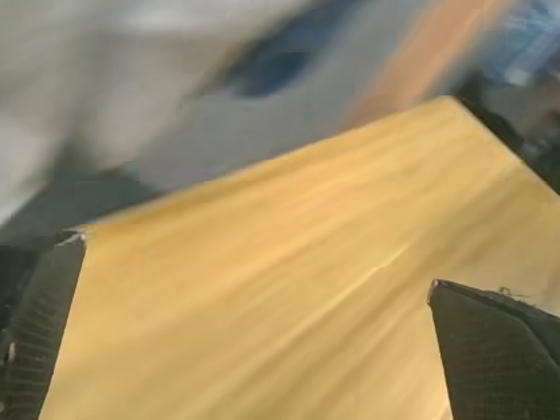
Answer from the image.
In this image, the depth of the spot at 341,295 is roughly 26.0 cm.
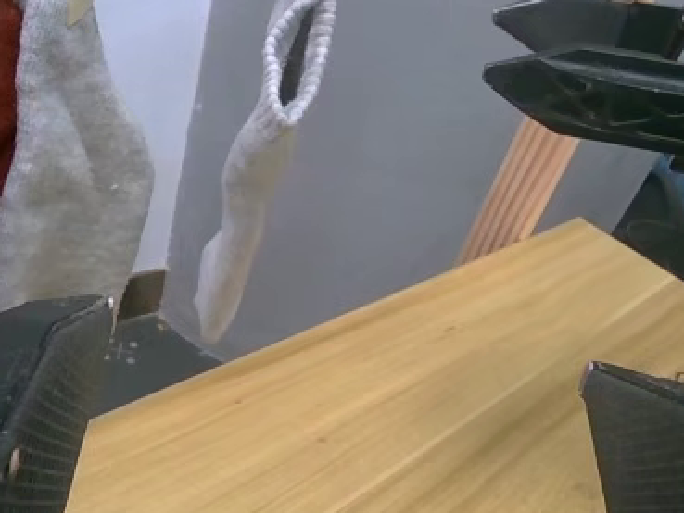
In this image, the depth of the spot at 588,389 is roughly 11.1 cm.
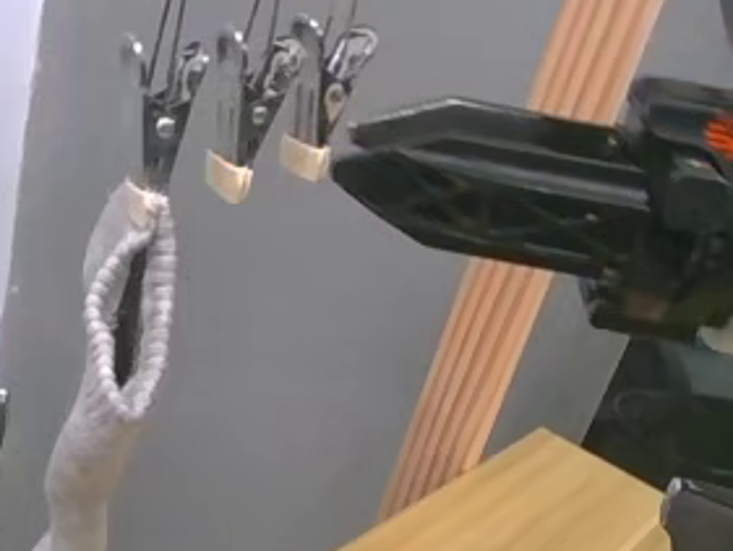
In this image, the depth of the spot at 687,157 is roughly 25.8 cm.
